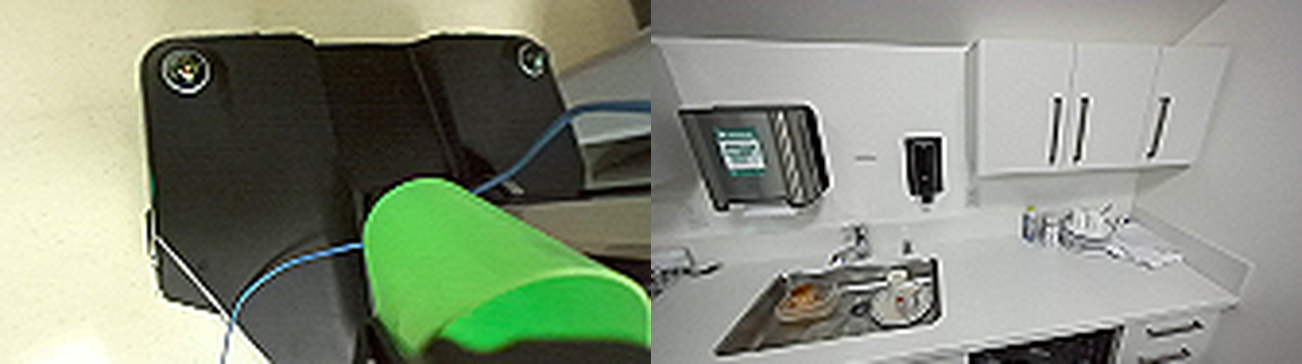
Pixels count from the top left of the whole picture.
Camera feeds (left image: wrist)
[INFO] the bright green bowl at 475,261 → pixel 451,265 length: 7 mm
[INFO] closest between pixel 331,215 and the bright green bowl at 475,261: The bright green bowl at 475,261
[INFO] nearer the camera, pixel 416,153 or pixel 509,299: Pixel 509,299
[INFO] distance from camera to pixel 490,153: 523 mm
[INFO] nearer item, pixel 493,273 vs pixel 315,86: Pixel 493,273
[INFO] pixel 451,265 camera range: 116 mm
